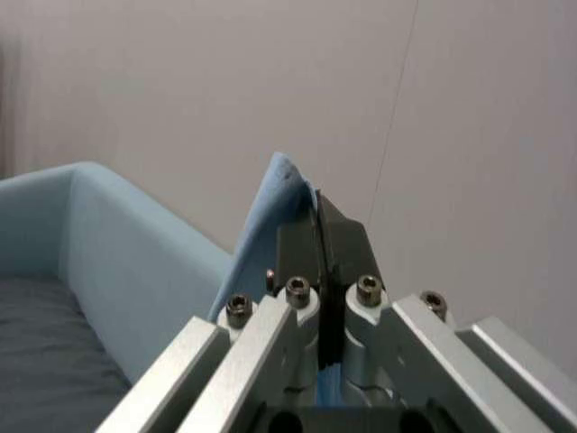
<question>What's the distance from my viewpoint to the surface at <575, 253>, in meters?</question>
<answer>0.396</answer>
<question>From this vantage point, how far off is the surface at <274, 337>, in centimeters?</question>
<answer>7.2</answer>
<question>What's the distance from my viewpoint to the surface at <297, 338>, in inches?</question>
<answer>3.4</answer>
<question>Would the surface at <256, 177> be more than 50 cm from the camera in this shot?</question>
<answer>Yes</answer>
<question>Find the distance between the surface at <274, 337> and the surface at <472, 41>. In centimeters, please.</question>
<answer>53.1</answer>
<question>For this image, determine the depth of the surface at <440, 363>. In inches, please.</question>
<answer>2.5</answer>
